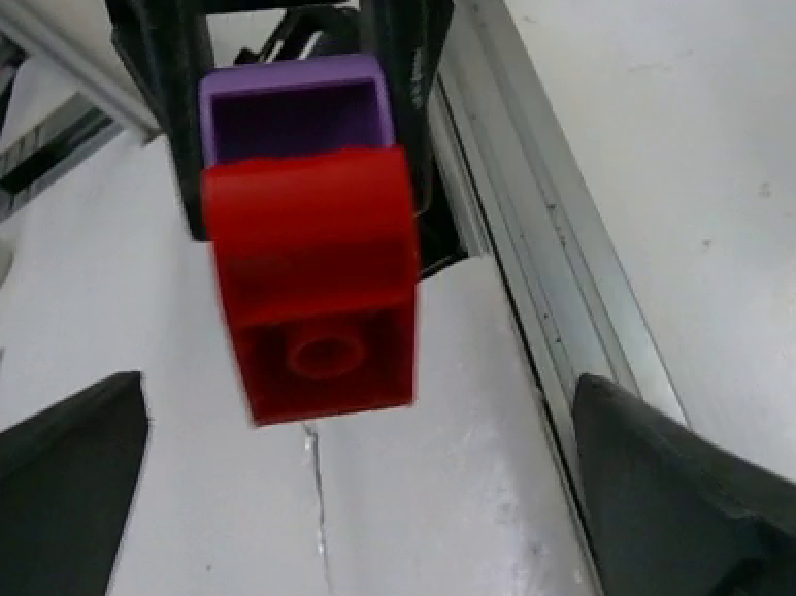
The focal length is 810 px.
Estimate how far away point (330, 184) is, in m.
0.125
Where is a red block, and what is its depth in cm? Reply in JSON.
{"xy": [314, 232], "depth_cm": 12.4}
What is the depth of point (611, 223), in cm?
46.7
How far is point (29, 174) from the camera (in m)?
1.011
